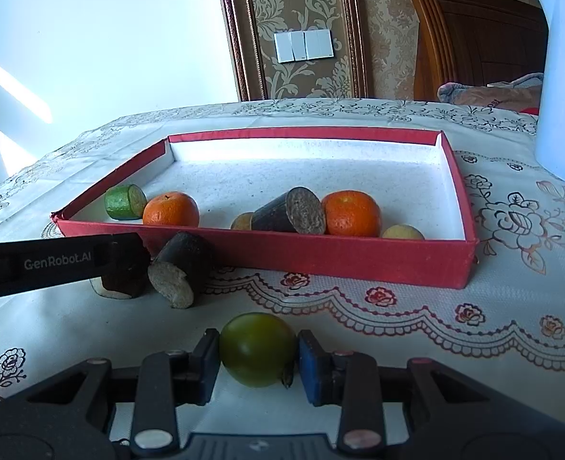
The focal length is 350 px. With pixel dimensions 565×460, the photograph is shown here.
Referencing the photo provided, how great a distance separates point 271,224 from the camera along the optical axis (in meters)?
0.207

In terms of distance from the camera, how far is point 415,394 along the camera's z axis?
0.240 feet

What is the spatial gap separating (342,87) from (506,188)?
864 mm

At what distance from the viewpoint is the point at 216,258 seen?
22.7 cm

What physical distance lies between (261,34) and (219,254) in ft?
2.878

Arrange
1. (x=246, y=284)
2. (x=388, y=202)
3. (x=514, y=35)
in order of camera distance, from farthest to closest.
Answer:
(x=514, y=35) → (x=388, y=202) → (x=246, y=284)

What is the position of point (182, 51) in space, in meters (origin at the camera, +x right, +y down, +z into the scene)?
(-0.274, -0.509, 0.889)

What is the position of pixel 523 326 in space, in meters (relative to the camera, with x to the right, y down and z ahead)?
(0.133, 0.050, 0.157)

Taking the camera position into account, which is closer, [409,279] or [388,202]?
[409,279]

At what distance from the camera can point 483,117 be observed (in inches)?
19.34

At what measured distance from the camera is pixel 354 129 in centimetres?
34.5

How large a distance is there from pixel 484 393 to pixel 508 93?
1220mm

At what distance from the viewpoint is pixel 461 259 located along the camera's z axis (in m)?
0.177

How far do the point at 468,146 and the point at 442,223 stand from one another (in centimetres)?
19.0

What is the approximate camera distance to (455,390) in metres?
0.071

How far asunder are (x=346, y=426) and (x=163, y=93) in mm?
1043

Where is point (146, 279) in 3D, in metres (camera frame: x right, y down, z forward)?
(-0.089, 0.032, 0.219)

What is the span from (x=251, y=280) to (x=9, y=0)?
1139 millimetres

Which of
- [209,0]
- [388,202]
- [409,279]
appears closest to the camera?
[409,279]

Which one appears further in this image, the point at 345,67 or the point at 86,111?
the point at 345,67

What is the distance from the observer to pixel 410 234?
0.198 meters

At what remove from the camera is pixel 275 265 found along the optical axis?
0.721 feet

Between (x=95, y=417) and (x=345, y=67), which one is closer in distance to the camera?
(x=95, y=417)
